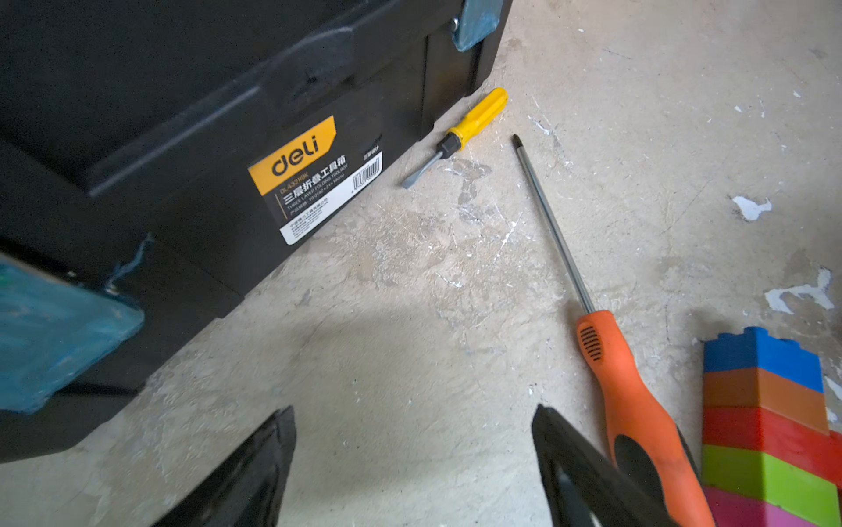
Query: To slide the yellow-handled screwdriver @ (487, 110) toward the orange-handled screwdriver @ (650, 454), which way do I push it, left or right, from the camera's view?
Result: right
Query: A caption banner slides in from one edge of the photo. From which edge, top or bottom, must it come to cover the yellow-handled screwdriver @ (487, 110) before the green brick @ (747, 473)?
Result: top
Query: Coming at the yellow-handled screwdriver @ (487, 110) from the side nearest the gripper: is that from the right or left in the image?
Result: left
